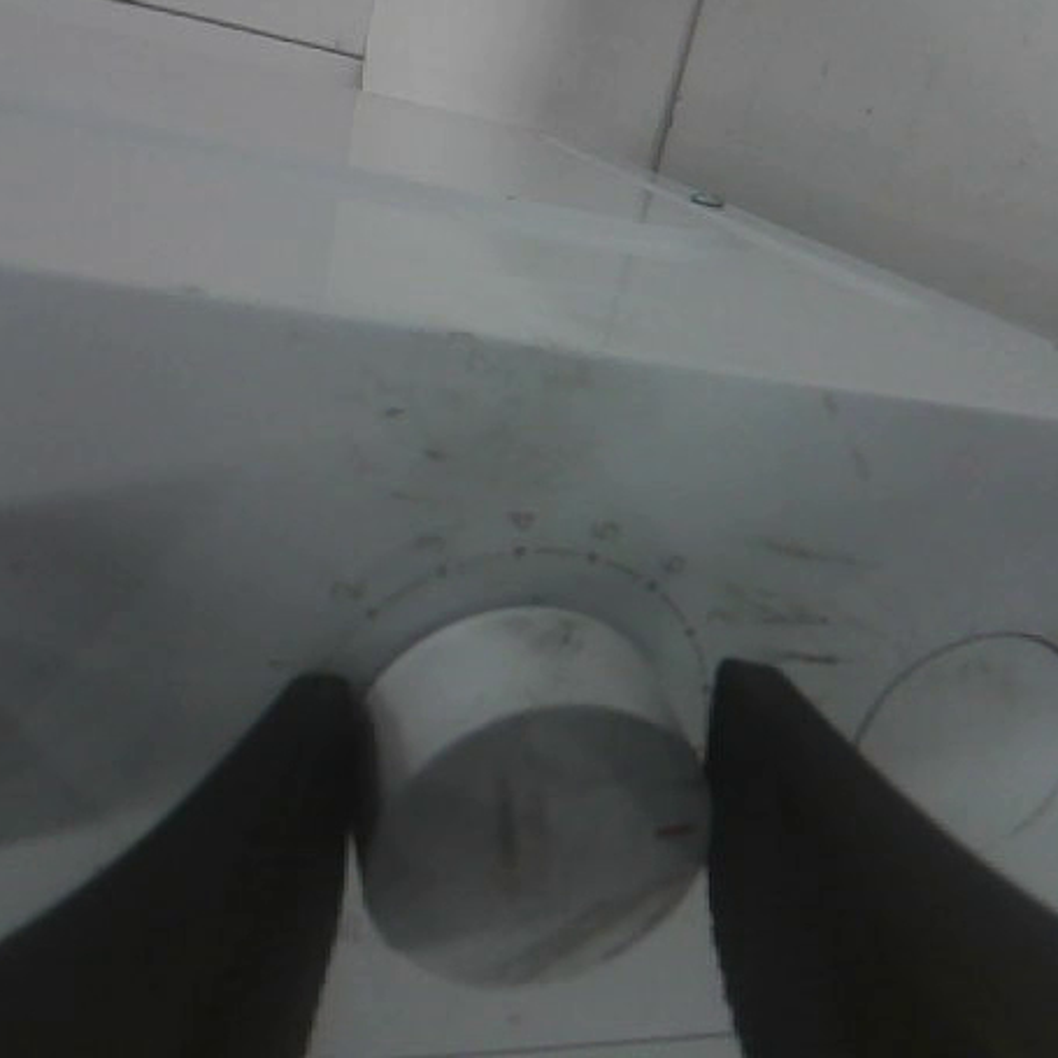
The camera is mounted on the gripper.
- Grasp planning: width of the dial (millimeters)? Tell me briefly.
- Just about 33 mm.
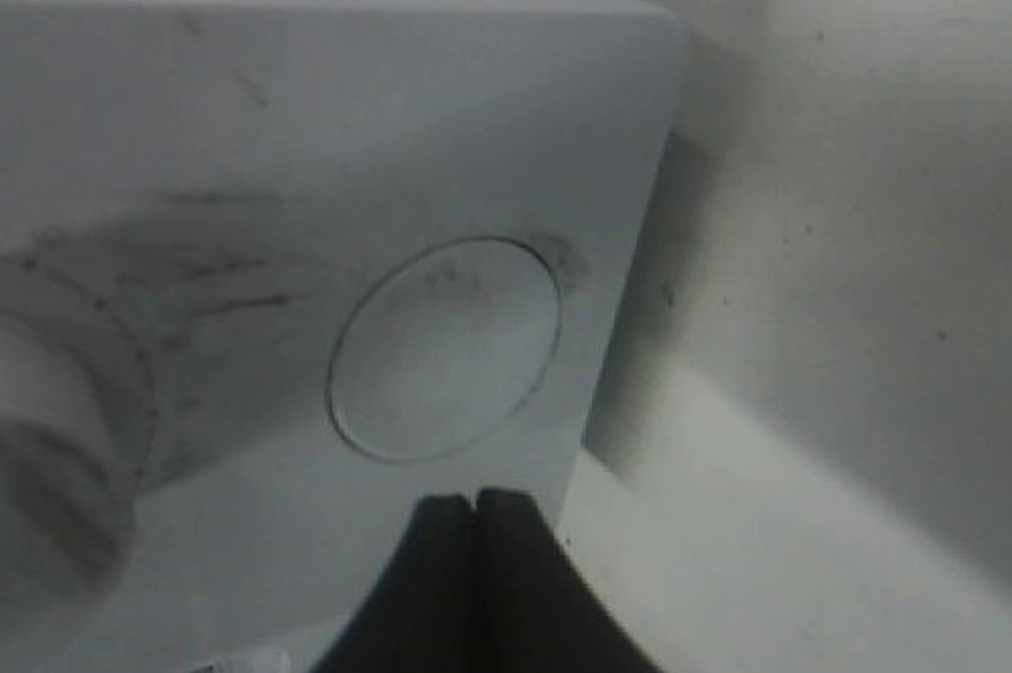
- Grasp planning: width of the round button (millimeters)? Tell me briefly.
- Just about 38 mm.
